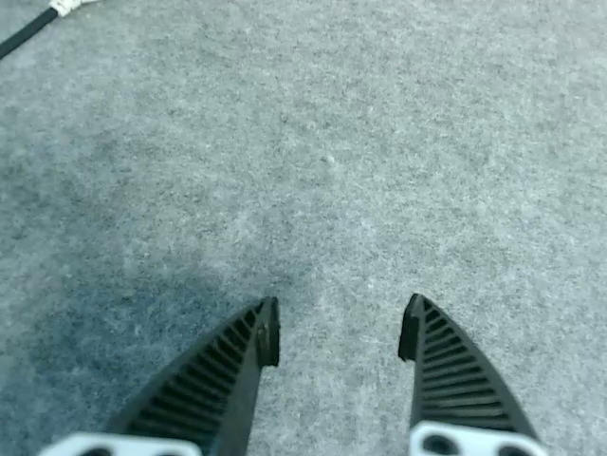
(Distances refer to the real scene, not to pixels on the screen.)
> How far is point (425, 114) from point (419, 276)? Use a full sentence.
A string stretched from point (425, 114) to point (419, 276) would measure 9.8 centimeters.
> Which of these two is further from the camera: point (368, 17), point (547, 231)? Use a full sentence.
Looking at point (368, 17) and point (547, 231), the one further back is point (368, 17).
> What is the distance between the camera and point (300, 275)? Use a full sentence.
The camera is separated from point (300, 275) by 18.4 centimeters.
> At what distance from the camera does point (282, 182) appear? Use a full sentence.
From where the picture was taken, point (282, 182) is about 20.3 centimeters away.
